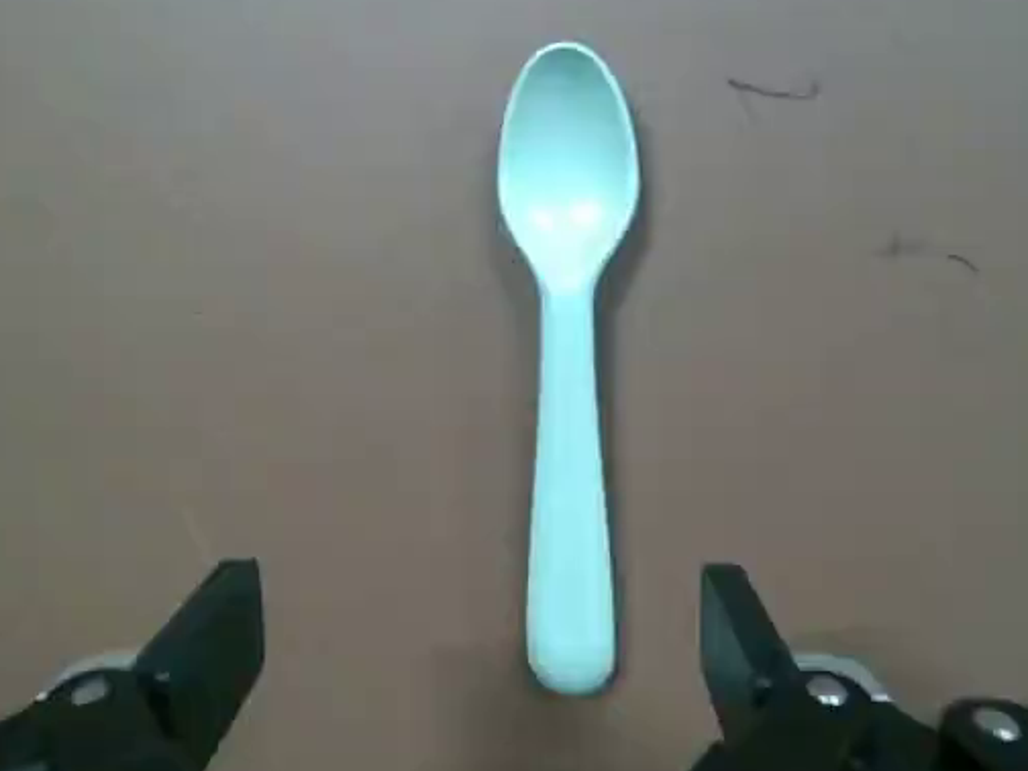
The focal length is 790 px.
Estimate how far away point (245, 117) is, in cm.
20.1
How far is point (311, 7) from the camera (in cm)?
19.6
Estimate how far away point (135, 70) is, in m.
0.204
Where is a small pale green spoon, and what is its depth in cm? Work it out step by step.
Position in the image: (568, 360)
Endpoints: (569, 43), (569, 694)
Size in the image = 694 − 43 = 651 px
Physical size ≈ 15.3 cm
Depth = focal length × physical size ÷ size in the image = 790 × 15.3 ÷ 651 = 18.6 cm
